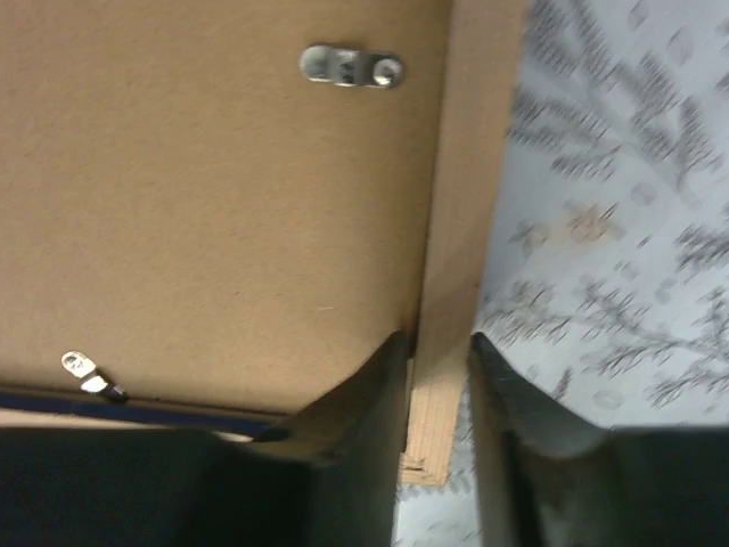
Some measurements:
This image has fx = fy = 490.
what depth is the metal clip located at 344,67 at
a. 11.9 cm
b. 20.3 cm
a

